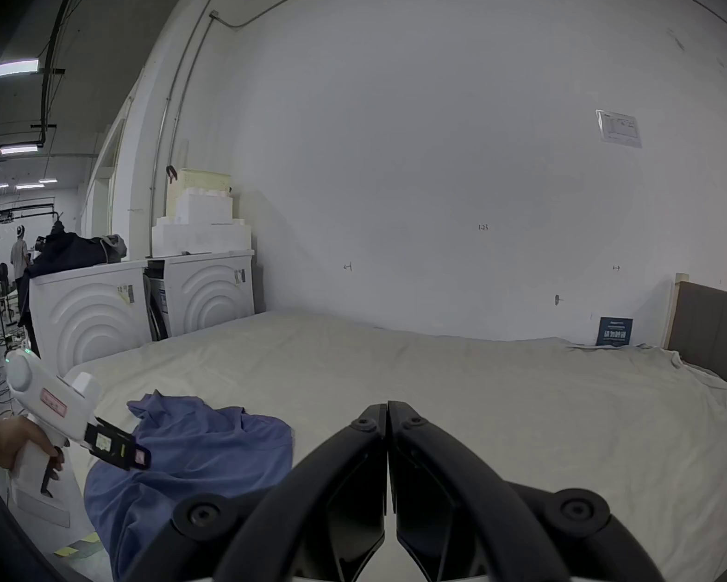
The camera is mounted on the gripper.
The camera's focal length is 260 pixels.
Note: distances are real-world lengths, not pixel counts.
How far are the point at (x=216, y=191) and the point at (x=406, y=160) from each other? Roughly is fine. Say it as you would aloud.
One hundred three centimetres
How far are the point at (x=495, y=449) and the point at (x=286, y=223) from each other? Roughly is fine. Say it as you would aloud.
One hundred forty-seven centimetres
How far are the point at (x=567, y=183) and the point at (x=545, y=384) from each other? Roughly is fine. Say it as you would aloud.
Eighty-one centimetres
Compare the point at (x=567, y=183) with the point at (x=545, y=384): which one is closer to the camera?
The point at (x=545, y=384)
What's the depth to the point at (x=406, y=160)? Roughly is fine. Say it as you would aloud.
One hundred eleven centimetres
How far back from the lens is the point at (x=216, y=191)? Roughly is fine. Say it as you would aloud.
One hundred twenty-seven centimetres
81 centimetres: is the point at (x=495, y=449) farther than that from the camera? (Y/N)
N
